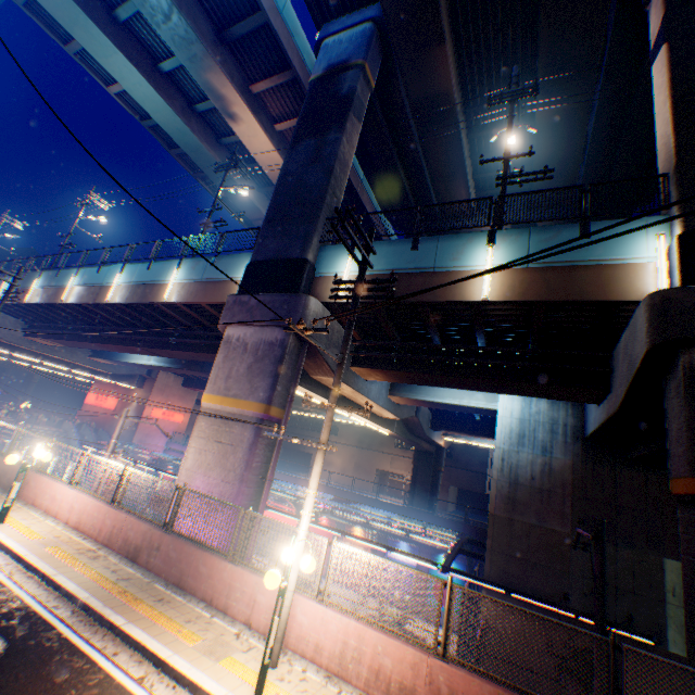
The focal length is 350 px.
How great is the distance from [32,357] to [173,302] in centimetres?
2615

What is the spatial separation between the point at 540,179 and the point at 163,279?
57.9 ft

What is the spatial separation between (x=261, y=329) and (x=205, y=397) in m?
3.28

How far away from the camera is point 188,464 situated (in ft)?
40.2

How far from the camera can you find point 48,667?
567 centimetres

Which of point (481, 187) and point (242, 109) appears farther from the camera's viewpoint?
point (481, 187)

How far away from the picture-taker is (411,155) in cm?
2342

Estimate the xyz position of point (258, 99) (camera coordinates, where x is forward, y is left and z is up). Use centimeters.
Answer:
(2266, 577, 1618)

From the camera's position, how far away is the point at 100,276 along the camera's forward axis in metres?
21.3

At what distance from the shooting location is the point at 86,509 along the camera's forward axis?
36.7ft

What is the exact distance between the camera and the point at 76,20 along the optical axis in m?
18.9

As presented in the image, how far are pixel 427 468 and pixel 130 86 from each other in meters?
40.5

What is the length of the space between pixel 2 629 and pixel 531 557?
55.8ft

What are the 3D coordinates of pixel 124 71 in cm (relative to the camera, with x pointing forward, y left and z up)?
(2119, 1361, 1685)

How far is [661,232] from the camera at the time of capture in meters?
9.07

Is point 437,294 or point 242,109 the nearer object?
point 437,294

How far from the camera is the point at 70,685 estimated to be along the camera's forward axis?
5.41 metres

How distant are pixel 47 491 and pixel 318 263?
42.2 feet

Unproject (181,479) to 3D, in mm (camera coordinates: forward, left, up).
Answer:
(12125, 5778, -4604)

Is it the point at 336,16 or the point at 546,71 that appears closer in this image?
the point at 546,71

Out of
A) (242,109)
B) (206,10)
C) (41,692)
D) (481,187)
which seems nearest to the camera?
(41,692)

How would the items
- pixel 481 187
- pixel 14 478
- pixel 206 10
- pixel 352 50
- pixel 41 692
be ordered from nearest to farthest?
pixel 41 692, pixel 14 478, pixel 352 50, pixel 206 10, pixel 481 187

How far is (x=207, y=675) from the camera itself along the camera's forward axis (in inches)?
235
